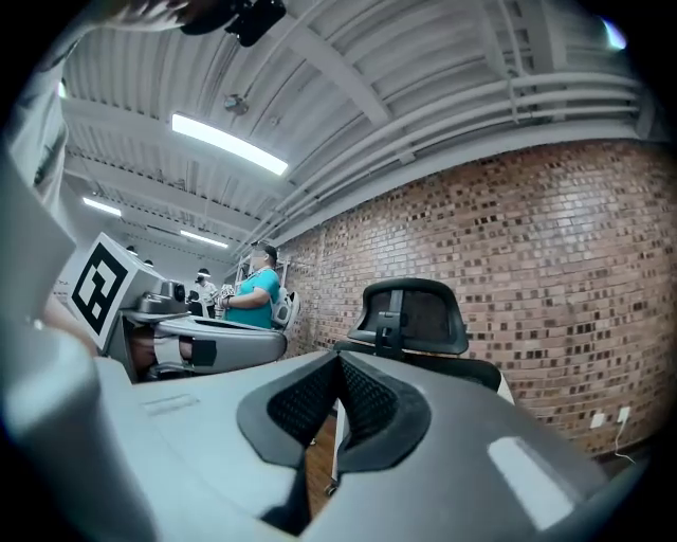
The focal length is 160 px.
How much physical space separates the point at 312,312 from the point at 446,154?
2350 mm

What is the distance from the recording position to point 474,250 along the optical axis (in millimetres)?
952

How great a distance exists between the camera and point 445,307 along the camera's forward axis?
0.37 m

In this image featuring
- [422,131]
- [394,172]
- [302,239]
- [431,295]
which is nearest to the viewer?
[431,295]

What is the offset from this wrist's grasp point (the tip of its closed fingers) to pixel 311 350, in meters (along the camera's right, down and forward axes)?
(-0.355, 0.963, 1.767)

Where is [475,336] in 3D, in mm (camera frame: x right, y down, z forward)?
(889, 435, 827)

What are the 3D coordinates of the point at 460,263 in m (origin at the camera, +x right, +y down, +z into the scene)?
(0.874, -0.051, 1.008)

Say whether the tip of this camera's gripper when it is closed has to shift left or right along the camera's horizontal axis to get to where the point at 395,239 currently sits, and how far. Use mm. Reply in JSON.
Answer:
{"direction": "right", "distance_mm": 518}

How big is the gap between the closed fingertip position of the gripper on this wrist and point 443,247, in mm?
1316

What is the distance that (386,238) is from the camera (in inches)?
59.53

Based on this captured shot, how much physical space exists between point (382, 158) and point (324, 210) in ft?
3.94

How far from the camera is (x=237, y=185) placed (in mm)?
2411

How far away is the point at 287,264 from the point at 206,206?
2.21m

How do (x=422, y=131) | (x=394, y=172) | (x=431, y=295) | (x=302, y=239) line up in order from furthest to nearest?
(x=302, y=239) → (x=394, y=172) → (x=422, y=131) → (x=431, y=295)

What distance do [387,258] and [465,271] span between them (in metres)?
0.67

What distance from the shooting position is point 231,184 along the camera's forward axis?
7.761 ft

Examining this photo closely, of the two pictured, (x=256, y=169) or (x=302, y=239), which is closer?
(x=256, y=169)

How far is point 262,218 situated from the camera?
3.50 metres

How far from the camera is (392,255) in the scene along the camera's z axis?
1.42 m

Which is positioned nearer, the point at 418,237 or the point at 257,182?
the point at 418,237

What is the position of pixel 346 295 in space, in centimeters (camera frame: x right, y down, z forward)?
(6.4, 27.6, 169.4)

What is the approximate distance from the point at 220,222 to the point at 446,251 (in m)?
3.97

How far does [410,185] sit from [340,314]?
1543 millimetres

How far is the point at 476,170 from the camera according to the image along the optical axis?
3.280ft

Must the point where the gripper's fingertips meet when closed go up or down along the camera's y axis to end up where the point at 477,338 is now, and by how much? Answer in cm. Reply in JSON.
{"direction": "down", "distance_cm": 39.4}

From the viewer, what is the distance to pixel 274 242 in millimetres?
3620

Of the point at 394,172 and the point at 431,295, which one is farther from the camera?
the point at 394,172
